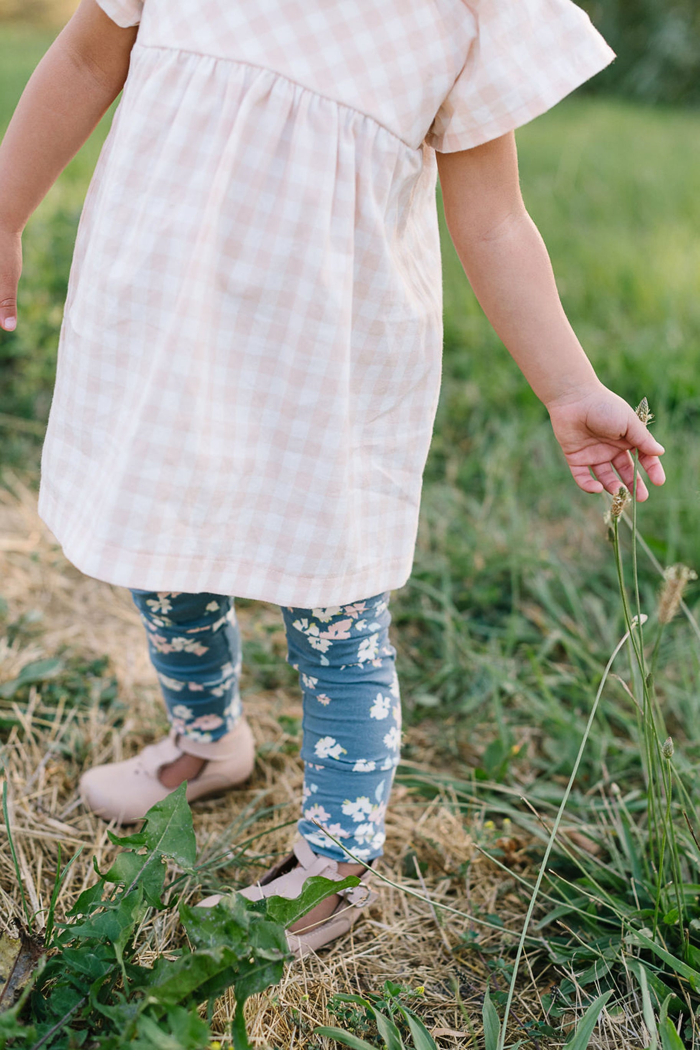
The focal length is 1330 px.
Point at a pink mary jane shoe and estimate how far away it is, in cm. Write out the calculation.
Pixel: (292, 888)
Edges: (206, 897), (371, 903)
Apparent size = √((371 - 206)² + (903 - 897)²) = 165 px
True size ≈ 13.0 cm
Distance = focal length × true size / apparent size = 1330 × 13.0 / 165 = 104.8 cm
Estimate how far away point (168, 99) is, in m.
0.894
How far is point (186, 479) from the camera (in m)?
0.920
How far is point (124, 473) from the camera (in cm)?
91.4
